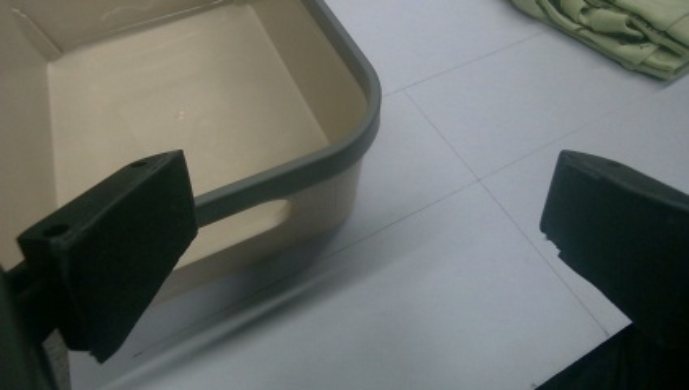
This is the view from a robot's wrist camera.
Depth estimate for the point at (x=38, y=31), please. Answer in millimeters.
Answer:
Along the camera's viewing axis, the point at (x=38, y=31) is 269 millimeters out.
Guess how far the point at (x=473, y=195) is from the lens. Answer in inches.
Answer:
Seen from the camera, the point at (x=473, y=195) lies at a depth of 8.8 inches.
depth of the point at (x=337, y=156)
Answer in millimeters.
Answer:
Along the camera's viewing axis, the point at (x=337, y=156) is 134 millimeters out.
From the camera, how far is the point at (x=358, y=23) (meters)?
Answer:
The estimated depth of the point at (x=358, y=23) from the camera is 0.307 meters.
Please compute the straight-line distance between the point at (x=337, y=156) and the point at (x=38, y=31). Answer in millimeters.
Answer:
In the real scene, the point at (x=337, y=156) and the point at (x=38, y=31) are separated by 290 millimeters, point to point.
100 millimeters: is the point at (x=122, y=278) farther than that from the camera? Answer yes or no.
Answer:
No
